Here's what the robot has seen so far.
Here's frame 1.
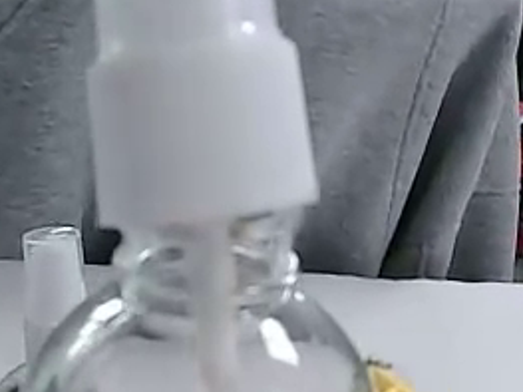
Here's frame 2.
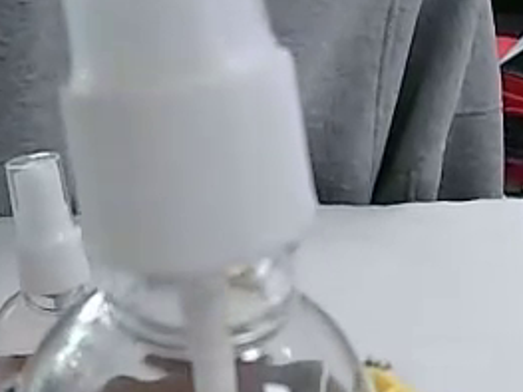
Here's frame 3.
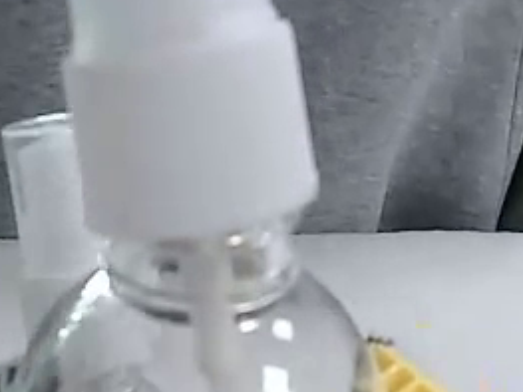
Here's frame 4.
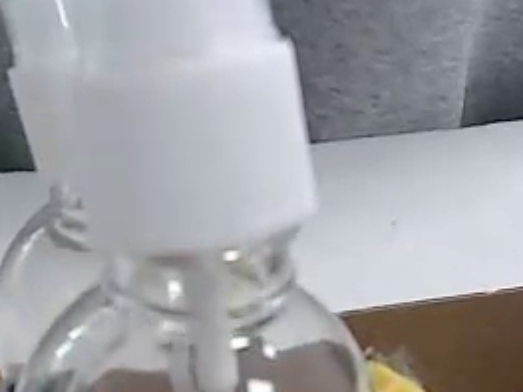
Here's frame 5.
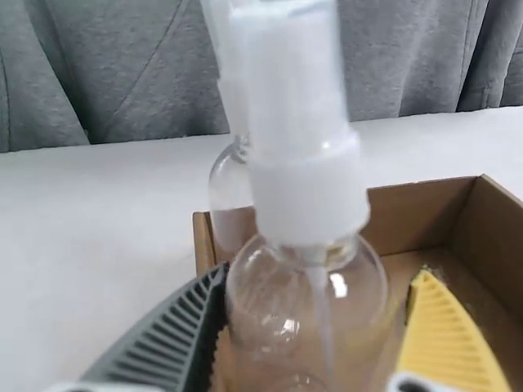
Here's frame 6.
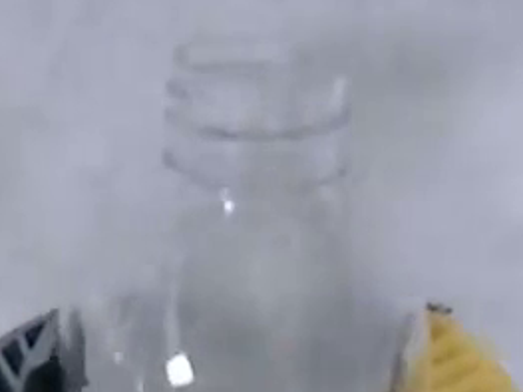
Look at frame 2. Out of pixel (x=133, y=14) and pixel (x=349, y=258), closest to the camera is pixel (x=133, y=14).
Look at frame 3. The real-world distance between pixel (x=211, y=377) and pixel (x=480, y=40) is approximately 466 mm.
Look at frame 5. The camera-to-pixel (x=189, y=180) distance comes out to 345 mm.
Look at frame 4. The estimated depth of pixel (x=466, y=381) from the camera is 277 mm.
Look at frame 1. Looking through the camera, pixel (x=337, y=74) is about 479 mm away.
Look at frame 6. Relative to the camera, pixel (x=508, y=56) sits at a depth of 119 mm.
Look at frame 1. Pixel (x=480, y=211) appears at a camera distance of 559 mm.
